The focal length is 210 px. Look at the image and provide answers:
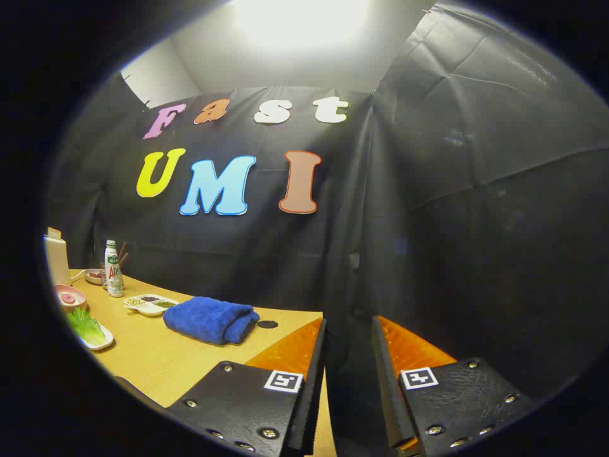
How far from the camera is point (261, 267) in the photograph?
71.6 centimetres

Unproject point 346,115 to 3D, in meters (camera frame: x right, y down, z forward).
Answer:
(0.130, -0.491, 0.669)

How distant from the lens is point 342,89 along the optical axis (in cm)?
65.3

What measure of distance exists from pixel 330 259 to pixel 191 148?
2.665 ft

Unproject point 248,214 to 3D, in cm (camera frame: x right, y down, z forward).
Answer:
(-20.1, -5.6, 72.6)

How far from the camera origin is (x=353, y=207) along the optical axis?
0.689 m

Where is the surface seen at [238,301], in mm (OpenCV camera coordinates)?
(-260, 300, 706)

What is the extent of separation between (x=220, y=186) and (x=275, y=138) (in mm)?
297

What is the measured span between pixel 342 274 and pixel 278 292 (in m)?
0.241

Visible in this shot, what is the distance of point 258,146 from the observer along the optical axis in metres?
0.753

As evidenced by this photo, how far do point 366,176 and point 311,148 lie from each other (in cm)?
24.0

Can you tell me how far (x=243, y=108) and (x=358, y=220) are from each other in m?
0.774

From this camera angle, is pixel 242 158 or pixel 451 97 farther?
pixel 242 158

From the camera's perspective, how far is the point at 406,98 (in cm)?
51.9

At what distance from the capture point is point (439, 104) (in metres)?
0.436

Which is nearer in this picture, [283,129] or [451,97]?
[451,97]

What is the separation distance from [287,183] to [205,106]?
73.0 centimetres

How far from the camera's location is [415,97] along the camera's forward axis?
49.3 cm

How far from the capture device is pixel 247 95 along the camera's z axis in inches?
30.88

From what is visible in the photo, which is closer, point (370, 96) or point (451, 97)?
point (451, 97)

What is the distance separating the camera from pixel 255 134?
75.8cm
